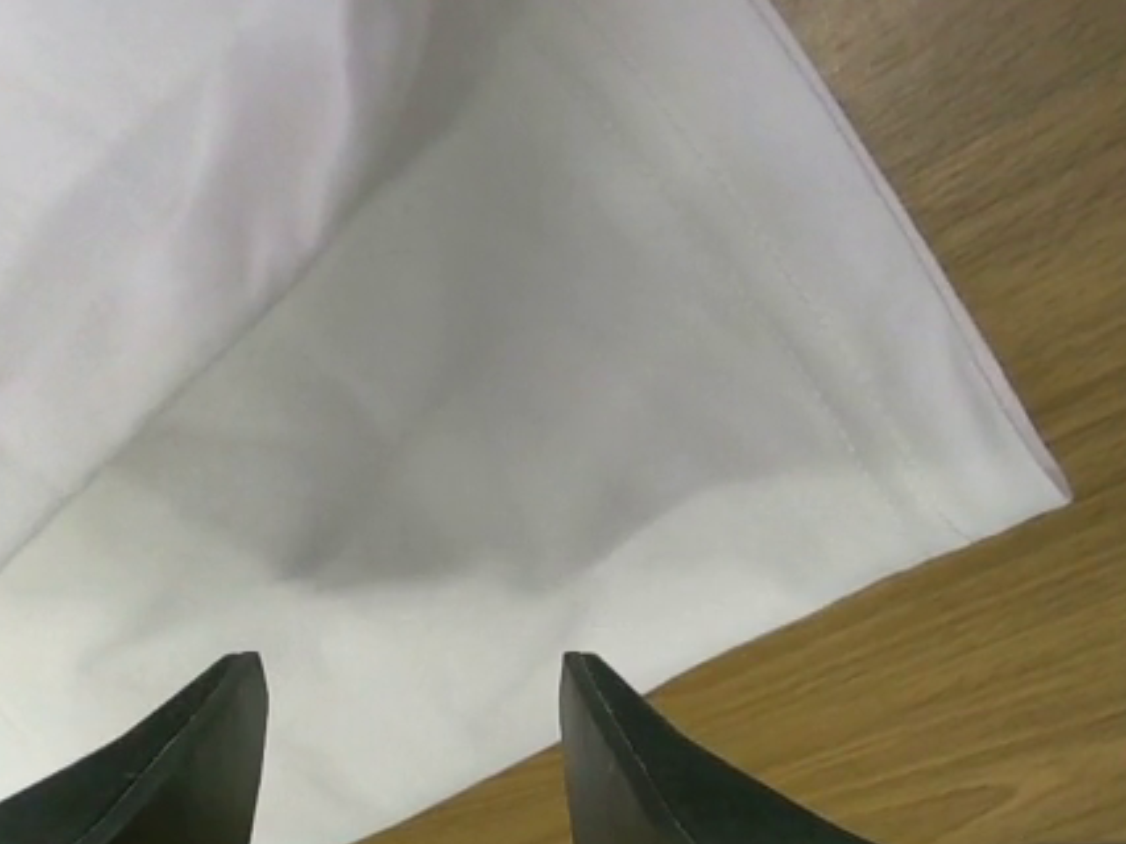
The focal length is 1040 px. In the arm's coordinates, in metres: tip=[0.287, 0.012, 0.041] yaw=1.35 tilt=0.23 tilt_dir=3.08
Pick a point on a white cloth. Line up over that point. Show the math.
White cloth: at (404, 299)
Where the gripper would land: (418, 560)
Gap right in the image ≈ 0.000 m
Gap up in the image ≈ 0.047 m
Image right, in the arm's axes = (cos(yaw), sin(yaw)) = (cos(1.35), sin(1.35)) = (0.219, 0.976)
Image up, in the arm's axes = (-sin(yaw), cos(yaw)) = (-0.976, 0.219)
Move = gap right * image right + gap up * image up = 0.000 * (0.219, 0.976) + 0.047 * (-0.976, 0.219) = (-0.046, 0.010) m
Target = tip + move = (0.287, 0.012) + (-0.046, 0.010) = (0.241, 0.022) m
Distance to move = sqrt((-0.046)^2 + 0.010^2) = 0.047 m
Lined up before moving (within 0.02 m)? 0.047 >= 0.02, so no
